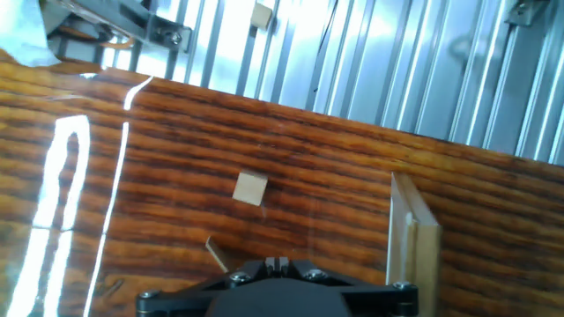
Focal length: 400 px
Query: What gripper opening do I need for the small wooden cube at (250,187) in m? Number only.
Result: 0.030
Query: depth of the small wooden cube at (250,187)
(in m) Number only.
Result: 0.418
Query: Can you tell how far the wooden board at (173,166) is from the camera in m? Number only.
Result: 0.447
